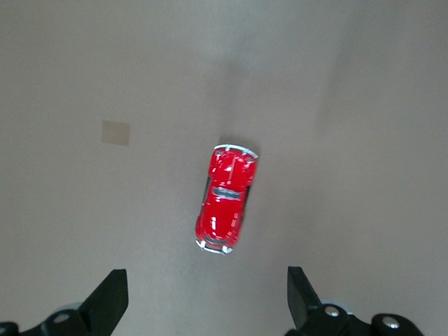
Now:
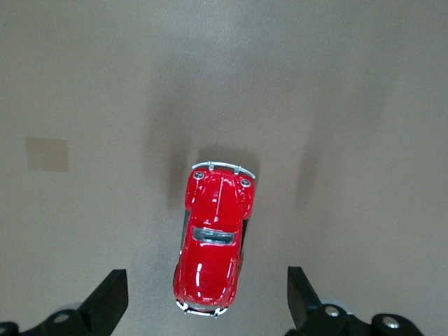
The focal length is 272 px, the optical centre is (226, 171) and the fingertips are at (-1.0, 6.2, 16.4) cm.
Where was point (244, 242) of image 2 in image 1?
[246, 203]
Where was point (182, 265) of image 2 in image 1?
[203, 214]
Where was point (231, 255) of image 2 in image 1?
[237, 208]
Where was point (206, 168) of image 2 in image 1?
[224, 149]
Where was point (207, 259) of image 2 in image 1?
[220, 209]
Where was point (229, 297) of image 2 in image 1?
[233, 239]
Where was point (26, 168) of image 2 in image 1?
[100, 141]
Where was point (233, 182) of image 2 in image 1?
[242, 159]
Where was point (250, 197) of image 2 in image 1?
[253, 171]
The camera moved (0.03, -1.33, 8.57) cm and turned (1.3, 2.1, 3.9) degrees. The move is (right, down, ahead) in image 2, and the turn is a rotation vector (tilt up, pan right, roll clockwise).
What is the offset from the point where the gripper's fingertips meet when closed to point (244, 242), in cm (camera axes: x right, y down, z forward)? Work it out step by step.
Match in image 1: (246, 203)
Lens distortion: small
With the camera's turn undone = (246, 203) rotated by (-1.3, -2.1, -3.9) degrees = (238, 208)
Parallax in y = 208 − 242 = -34 px
Pixels from centre = 208 − 171 = 37 px
Depth = (focal length × move down − pixels from centre × move ahead) ÷ parallax = (272 × (-1.33) − 37 × 8.57) ÷ (-34) = (-361.76 − 317.09) ÷ (-34) = -678.85 ÷ (-34) = 20.0 cm
Right of the camera = (x − centre x) × depth ÷ focal length = (244 − 226) × 20.0 ÷ 272 = 1.3 cm
Down from the camera = (y − centre y) × depth ÷ focal length = (242 − 171) × 20.0 ÷ 272 = 5.2 cm
Offset = (right, down, depth) − fingertips = (1.3, 5.2, 20.0) − (-1.0, 6.2, 16.4) = (2.3, -1.0, 3.6) cm
If I closed now, would that point be between the fingertips? no
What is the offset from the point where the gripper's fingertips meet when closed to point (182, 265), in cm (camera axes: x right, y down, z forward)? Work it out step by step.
Match in image 1: (203, 214)
Lens distortion: small
With the camera's turn undone = (203, 214) rotated by (-1.3, -2.1, -3.9) degrees = (196, 222)
Parallax in y = 222 − 265 = -43 px
Pixels from centre = 222 − 171 = 51 px
Depth = (focal length × move down − pixels from centre × move ahead) ÷ parallax = (272 × (-1.33) − 51 × 8.57) ÷ (-43) = (-361.76 − 437.07) ÷ (-43) = -798.83 ÷ (-43) = 18.6 cm
Right of the camera = (x − centre x) × depth ÷ focal length = (182 − 226) × 18.6 ÷ 272 = -3.0 cm
Down from the camera = (y − centre y) × depth ÷ focal length = (265 − 171) × 18.6 ÷ 272 = 6.4 cm
Offset = (right, down, depth) − fingertips = (-3.0, 6.4, 18.6) − (-1.0, 6.2, 16.4) = (-2.0, 0.2, 2.2) cm
If I closed now, would that point be between the fingertips? no
